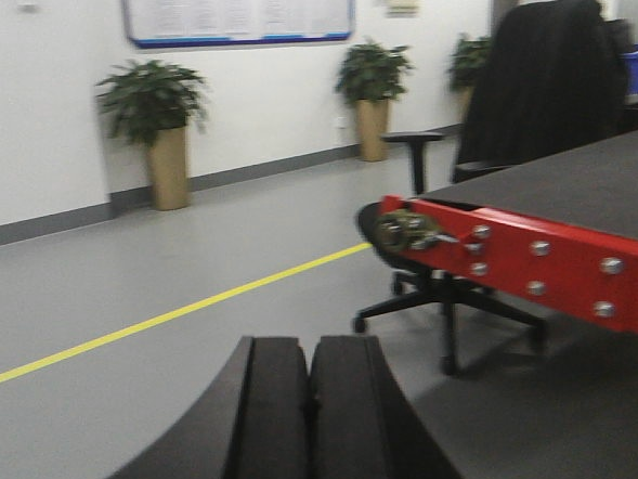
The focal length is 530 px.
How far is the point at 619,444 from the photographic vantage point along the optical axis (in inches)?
55.23

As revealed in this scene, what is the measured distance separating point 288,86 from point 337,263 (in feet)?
5.460

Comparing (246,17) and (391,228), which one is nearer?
(391,228)

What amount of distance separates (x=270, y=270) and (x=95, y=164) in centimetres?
159.7

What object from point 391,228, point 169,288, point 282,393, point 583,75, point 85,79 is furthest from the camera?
point 85,79

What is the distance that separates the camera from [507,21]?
5.992ft

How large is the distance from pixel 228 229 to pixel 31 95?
1413mm

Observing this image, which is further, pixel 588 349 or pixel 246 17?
pixel 246 17

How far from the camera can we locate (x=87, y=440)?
4.825ft

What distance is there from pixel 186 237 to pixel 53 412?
1465mm

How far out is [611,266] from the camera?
28.70 inches

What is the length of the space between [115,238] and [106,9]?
142.1 cm

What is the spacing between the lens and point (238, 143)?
11.793 ft

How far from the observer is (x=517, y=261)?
2.805 feet

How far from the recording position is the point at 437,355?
1.804m

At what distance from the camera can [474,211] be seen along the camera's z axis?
0.933 meters

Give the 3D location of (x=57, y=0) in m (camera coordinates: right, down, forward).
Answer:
(-1.541, -1.412, 3.079)

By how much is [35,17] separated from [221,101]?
3.813 ft

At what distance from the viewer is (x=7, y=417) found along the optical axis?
1.576 meters

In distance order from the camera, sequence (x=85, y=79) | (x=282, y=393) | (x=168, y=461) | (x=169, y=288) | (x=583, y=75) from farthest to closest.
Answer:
(x=85, y=79) > (x=169, y=288) > (x=583, y=75) > (x=282, y=393) > (x=168, y=461)

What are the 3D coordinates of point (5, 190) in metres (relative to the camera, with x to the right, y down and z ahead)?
(-1.835, -0.289, 3.086)

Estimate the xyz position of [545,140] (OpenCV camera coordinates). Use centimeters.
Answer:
(69.7, -30.7, 168.0)

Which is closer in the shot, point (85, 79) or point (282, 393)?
point (282, 393)
